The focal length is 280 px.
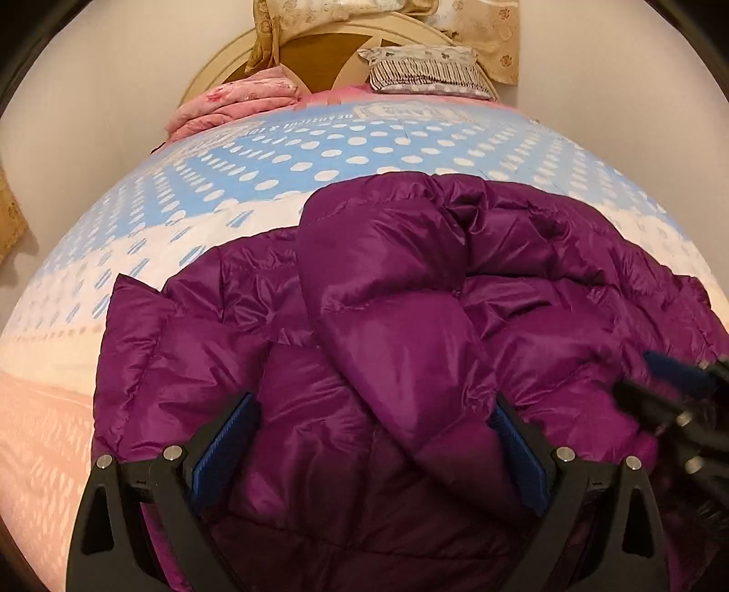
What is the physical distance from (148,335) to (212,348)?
0.038 meters

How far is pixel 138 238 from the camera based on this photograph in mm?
254

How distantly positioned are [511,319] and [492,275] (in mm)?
30

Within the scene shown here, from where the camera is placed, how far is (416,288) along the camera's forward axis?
107 millimetres

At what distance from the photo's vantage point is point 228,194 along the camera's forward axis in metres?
0.289

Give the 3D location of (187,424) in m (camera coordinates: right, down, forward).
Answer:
(-0.067, 0.042, 0.084)

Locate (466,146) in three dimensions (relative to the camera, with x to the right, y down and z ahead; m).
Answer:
(0.160, -0.265, 0.373)

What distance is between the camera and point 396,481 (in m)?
0.081

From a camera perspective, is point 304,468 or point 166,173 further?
point 166,173

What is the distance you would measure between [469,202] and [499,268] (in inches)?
1.54

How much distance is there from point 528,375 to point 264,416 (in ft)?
0.353

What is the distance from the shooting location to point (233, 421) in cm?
8.1

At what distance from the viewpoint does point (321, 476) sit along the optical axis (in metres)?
0.082

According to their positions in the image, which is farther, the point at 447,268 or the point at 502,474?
the point at 447,268

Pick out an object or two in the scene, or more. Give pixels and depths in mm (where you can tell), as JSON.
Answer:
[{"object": "large purple puffer jacket", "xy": [410, 319], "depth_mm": 93}, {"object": "striped pillow", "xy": [424, 73], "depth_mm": 877}, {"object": "pink band", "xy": [41, 433]}, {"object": "folded pink quilt", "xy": [237, 100], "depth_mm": 766}]

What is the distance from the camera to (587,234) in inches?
5.27

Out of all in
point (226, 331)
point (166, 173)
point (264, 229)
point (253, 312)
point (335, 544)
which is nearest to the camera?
point (335, 544)

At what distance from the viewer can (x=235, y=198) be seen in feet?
0.910
